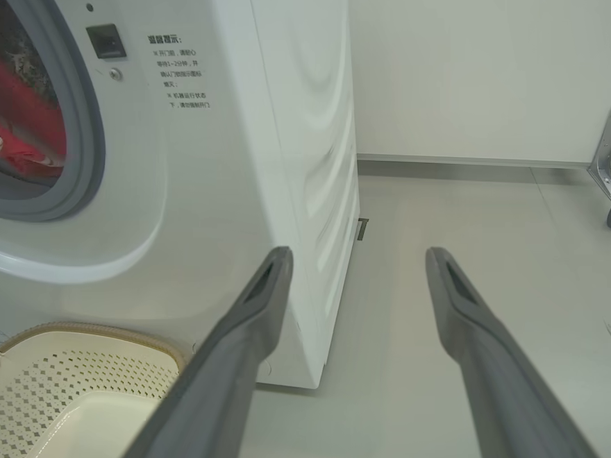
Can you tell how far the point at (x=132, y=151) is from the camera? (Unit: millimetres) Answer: 317 mm or so.
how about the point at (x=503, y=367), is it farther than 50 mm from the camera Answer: yes
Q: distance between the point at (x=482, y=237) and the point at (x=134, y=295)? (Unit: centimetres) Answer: About 69.4 cm, straight-line.
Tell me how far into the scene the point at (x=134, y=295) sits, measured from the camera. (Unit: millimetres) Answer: Looks like 421 mm.
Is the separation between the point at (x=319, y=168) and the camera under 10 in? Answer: no
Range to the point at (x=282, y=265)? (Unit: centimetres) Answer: That's 10.1 cm.
